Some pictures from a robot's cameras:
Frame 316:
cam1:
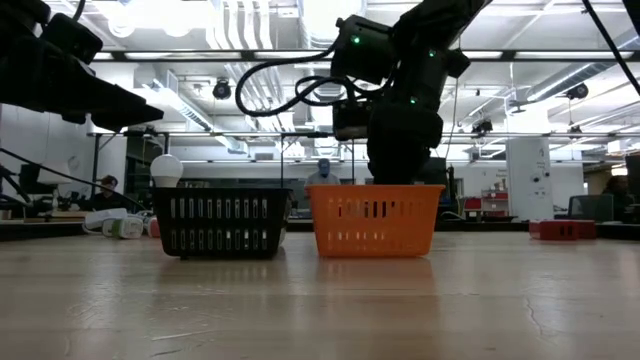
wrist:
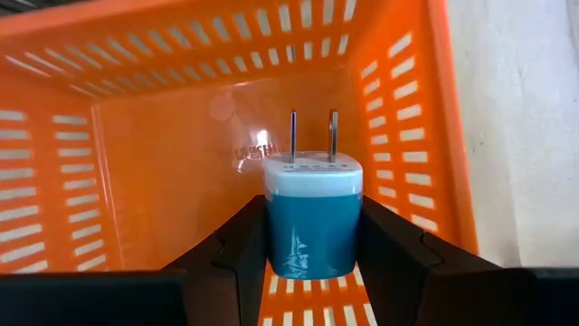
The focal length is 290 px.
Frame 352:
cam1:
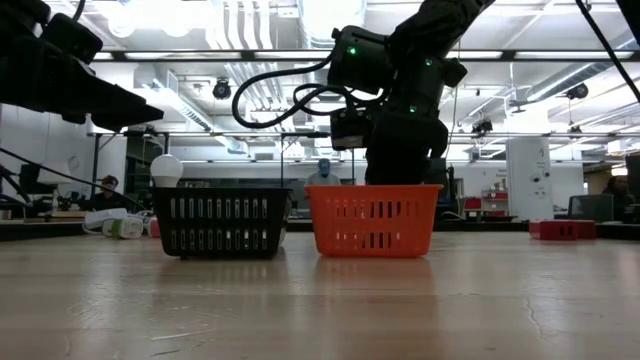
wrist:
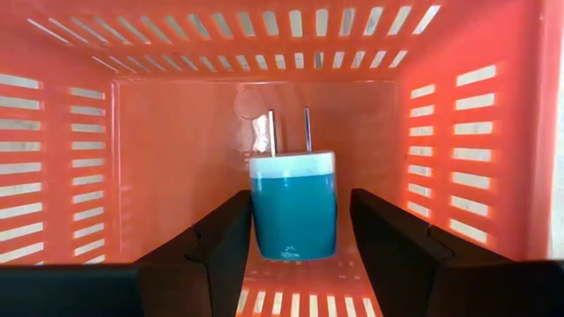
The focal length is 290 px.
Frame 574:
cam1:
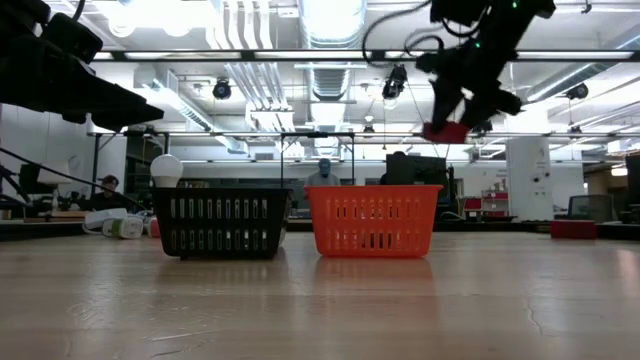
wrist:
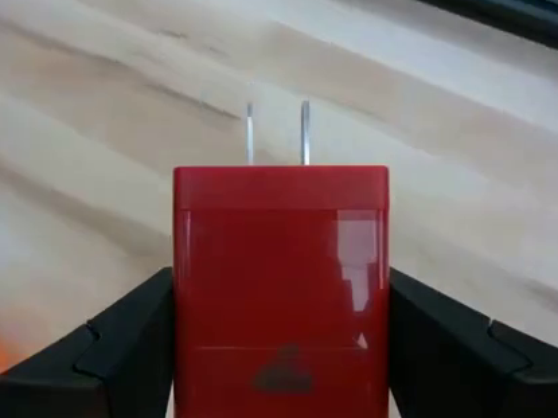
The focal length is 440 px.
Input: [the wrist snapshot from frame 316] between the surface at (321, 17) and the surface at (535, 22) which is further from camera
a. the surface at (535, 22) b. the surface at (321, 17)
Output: a
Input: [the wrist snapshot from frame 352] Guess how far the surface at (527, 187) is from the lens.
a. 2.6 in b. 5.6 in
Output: a
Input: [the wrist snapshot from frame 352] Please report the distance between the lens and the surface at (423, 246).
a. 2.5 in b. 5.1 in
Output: a
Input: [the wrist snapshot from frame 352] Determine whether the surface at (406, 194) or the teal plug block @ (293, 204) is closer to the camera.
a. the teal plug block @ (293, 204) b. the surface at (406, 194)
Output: a
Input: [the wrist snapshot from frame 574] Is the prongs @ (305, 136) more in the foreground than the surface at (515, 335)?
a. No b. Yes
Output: a
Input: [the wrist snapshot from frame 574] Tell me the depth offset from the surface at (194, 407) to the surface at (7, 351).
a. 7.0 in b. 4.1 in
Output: a
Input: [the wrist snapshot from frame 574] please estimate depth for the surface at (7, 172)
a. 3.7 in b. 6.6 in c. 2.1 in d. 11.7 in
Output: d
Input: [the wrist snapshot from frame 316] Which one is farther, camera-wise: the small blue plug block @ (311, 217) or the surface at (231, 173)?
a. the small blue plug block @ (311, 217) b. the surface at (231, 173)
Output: b
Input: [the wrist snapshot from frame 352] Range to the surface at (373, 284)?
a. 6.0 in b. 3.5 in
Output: b
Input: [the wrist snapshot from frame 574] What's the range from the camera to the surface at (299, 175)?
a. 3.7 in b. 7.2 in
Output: a
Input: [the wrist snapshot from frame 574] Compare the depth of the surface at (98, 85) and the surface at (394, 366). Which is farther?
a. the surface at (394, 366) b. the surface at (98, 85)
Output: b
